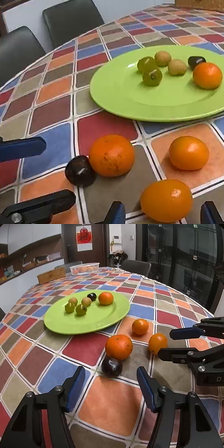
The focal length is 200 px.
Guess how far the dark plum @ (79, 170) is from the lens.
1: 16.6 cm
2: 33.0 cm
1

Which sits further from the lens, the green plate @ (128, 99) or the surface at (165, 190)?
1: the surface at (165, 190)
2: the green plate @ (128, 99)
2

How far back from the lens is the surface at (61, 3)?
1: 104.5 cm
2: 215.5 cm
1

